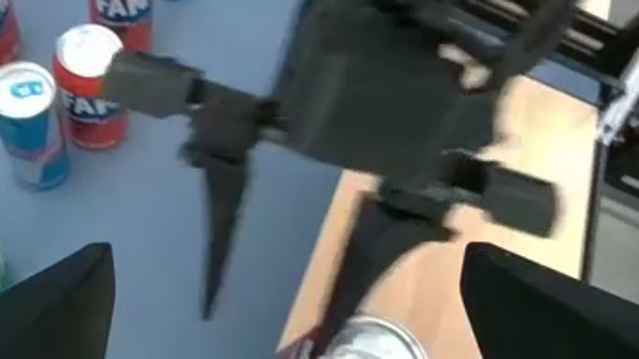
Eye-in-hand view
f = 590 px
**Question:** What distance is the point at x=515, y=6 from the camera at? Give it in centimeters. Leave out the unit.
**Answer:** 83.0

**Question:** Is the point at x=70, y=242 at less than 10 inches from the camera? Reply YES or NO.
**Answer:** NO.

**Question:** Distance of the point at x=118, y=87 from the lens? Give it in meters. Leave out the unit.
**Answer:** 0.223

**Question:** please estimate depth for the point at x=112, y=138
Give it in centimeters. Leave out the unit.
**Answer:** 55.6

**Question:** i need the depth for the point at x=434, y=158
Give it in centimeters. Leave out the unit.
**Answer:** 20.2

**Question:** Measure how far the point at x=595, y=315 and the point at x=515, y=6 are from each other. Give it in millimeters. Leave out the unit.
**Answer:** 821

